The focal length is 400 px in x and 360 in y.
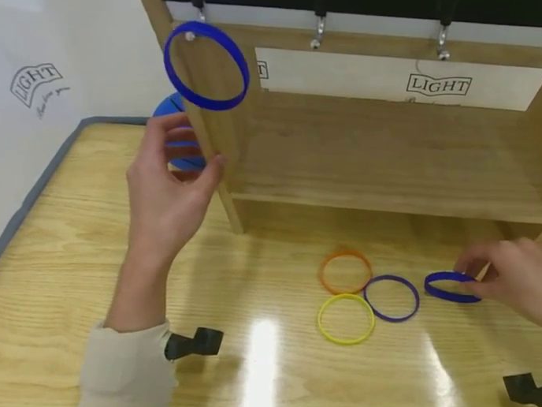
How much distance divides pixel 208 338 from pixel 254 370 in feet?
0.29

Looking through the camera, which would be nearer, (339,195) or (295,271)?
(339,195)

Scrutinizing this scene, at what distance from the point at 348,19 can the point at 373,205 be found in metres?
0.22

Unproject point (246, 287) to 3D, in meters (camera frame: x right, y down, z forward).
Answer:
(-0.030, 0.117, 0.502)

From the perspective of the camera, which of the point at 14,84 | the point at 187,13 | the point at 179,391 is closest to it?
the point at 187,13

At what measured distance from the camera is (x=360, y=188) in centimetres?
44.7

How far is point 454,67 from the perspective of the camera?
52.6 cm

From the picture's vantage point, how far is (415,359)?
0.42m

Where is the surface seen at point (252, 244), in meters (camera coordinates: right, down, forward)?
(-0.024, 0.062, 0.543)

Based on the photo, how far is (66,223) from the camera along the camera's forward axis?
1.952ft

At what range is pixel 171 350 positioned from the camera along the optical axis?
0.35 metres

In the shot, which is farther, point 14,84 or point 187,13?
point 14,84

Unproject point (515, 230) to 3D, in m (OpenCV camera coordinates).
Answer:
(0.345, 0.042, 0.514)

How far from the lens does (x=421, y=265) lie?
1.608 feet

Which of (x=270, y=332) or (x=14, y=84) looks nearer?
(x=270, y=332)

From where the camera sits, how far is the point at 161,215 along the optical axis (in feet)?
1.15

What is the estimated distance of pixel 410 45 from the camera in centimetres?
26.7

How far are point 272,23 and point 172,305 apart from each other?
36.9 centimetres

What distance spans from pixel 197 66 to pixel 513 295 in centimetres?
35.2

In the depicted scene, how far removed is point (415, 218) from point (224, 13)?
0.38 m

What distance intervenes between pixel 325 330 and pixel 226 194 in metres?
0.21

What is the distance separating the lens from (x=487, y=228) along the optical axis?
516mm

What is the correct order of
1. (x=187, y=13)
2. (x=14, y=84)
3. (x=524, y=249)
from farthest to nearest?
(x=14, y=84), (x=524, y=249), (x=187, y=13)
